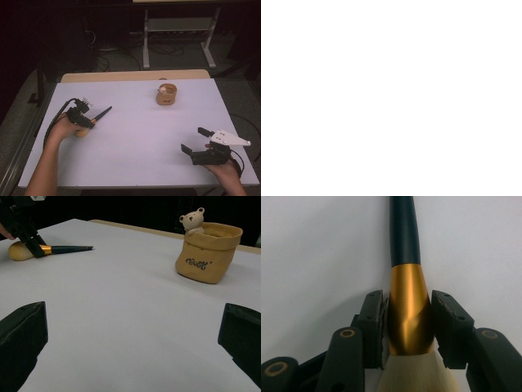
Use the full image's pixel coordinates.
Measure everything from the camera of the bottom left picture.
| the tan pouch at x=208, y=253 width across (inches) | 2.8 |
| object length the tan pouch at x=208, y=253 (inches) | 4.0 |
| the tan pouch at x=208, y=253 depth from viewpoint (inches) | 10.1 |
